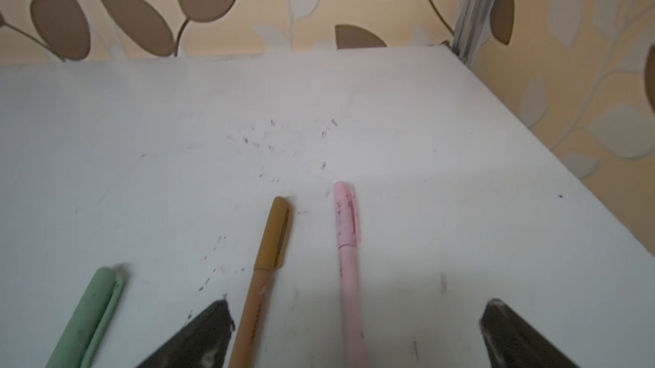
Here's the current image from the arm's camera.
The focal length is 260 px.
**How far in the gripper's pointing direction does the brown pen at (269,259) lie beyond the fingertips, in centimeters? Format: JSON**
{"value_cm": 7.3}

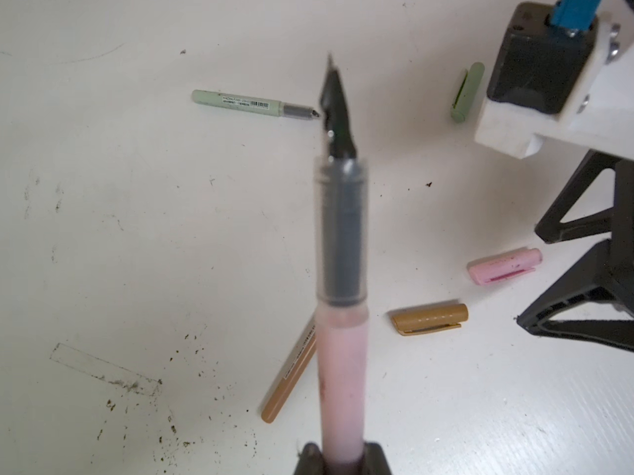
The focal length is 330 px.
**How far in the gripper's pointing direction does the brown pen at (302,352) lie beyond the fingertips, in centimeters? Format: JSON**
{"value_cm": 13.2}

